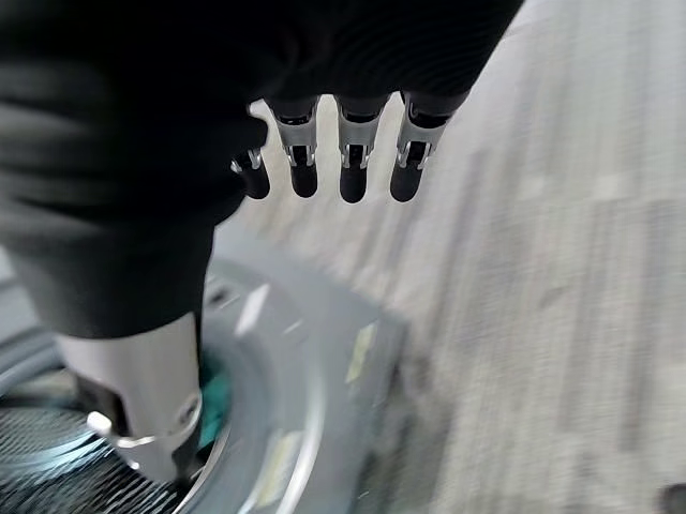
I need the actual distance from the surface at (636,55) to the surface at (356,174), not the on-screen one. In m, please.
I get 0.773 m.

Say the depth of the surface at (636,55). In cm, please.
I'd estimate 59.6 cm.

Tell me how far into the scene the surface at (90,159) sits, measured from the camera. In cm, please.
That's 4.2 cm.

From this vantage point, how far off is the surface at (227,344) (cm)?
About 34.5 cm from the camera.

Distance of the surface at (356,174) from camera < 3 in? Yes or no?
No.

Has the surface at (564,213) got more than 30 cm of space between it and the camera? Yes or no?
Yes.

